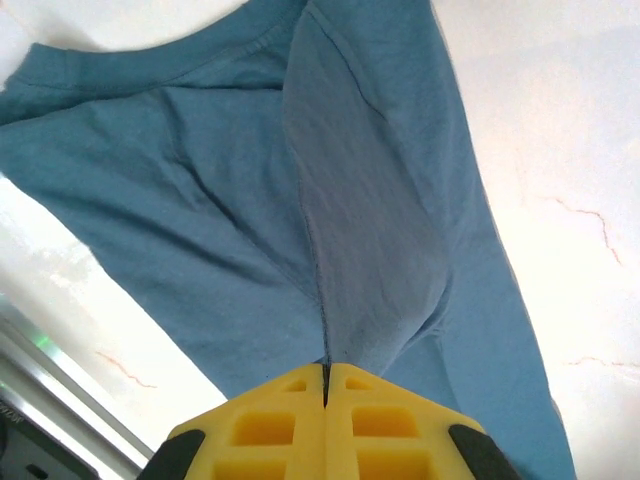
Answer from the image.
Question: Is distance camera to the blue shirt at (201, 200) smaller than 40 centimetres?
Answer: Yes.

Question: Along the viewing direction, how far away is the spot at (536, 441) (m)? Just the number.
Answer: 0.40

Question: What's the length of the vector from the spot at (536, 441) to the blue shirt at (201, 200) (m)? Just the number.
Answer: 0.41

